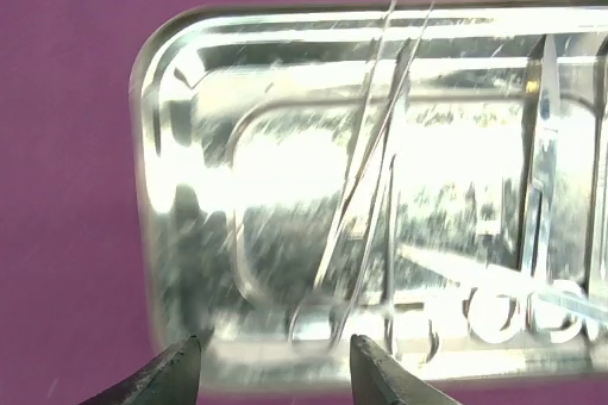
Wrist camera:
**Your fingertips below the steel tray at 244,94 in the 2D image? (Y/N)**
Y

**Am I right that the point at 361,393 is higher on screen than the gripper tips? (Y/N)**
N

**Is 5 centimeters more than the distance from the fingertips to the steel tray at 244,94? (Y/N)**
N

